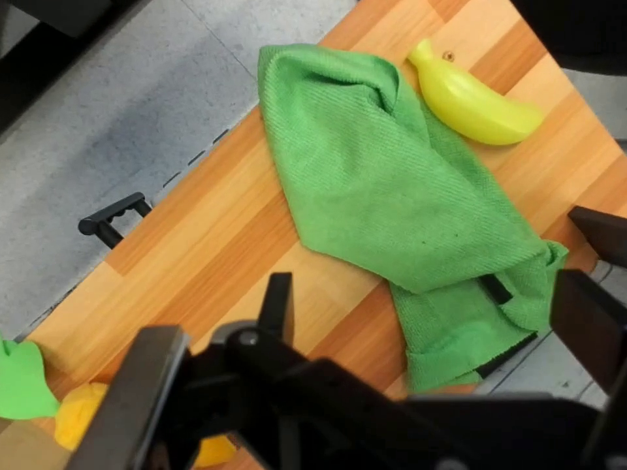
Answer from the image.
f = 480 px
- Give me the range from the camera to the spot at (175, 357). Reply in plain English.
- The distance from the camera to the spot at (175, 357) is 0.107m.
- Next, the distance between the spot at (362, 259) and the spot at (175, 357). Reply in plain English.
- The distance separating the spot at (362, 259) and the spot at (175, 357) is roughly 0.205m.
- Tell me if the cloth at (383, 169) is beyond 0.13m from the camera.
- yep
